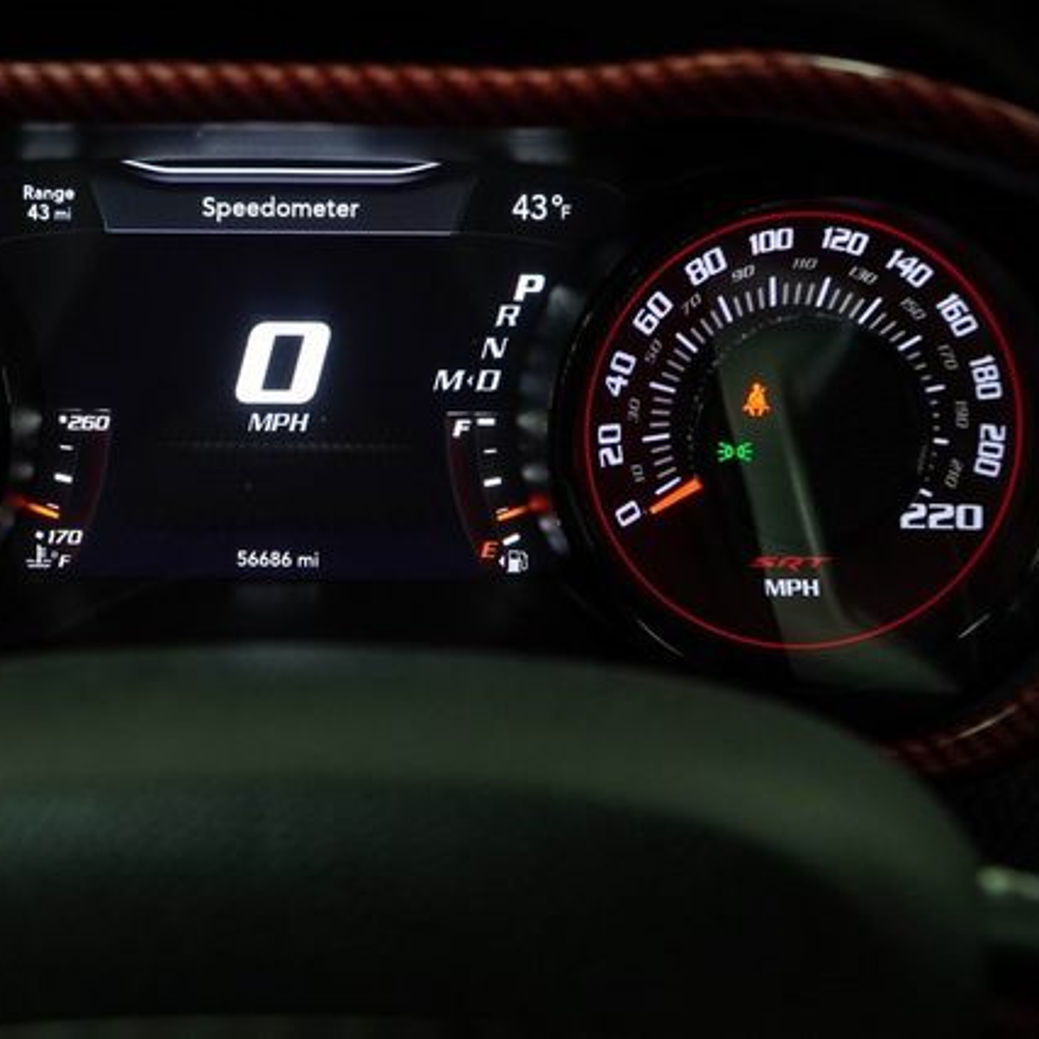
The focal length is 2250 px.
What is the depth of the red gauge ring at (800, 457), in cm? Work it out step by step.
Opposite edges: (573, 429), (1027, 429)
Real size ≈ 10.3 cm
Size in the image = 1027 − 573 = 454 px
Distance from the camera = focal length × real size ÷ size in the image = 2250 × 10.3 ÷ 454 = 51.0 cm
